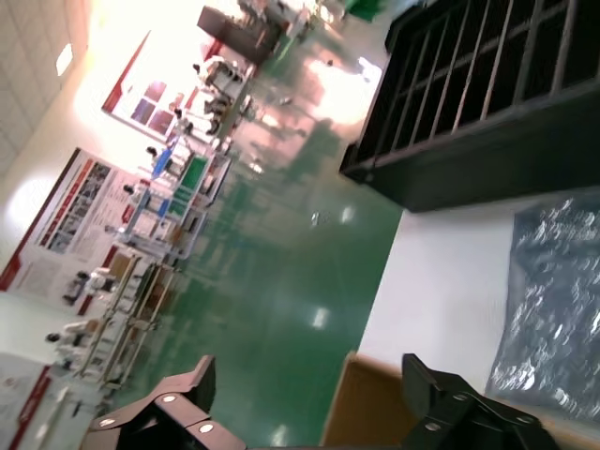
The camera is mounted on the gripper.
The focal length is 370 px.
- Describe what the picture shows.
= A tilted view from a gripper shows a white table with a black slotted container and a shiny plastic bag, beside a room with a glossy green floor, carts of equipment and posters on the wall.
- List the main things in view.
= Black slotted container, plastic bag, white tabletop, cardboard piece, gripper fingers, green floor, carts, wall posters
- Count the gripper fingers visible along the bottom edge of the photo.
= Two
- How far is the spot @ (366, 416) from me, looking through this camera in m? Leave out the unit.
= 0.38
